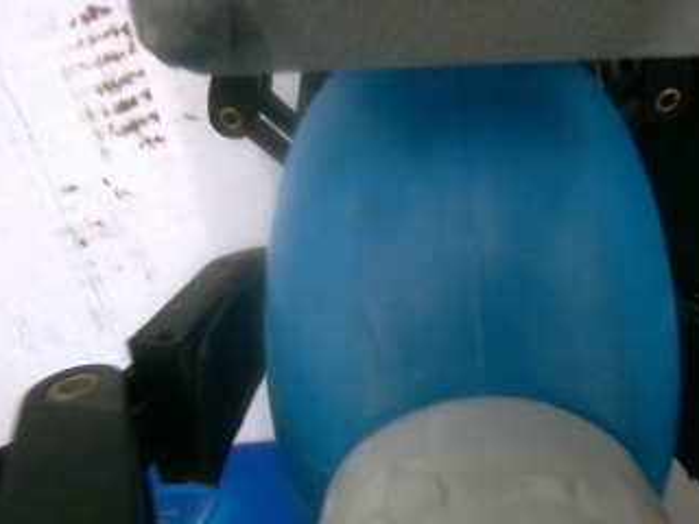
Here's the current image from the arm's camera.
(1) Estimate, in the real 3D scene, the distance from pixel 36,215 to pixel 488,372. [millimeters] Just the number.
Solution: 308
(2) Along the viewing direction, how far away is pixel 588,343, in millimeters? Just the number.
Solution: 60
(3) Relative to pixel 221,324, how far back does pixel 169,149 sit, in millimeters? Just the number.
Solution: 187
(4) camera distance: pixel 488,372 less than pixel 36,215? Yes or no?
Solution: yes
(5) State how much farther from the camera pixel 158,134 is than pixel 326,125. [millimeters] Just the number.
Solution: 193
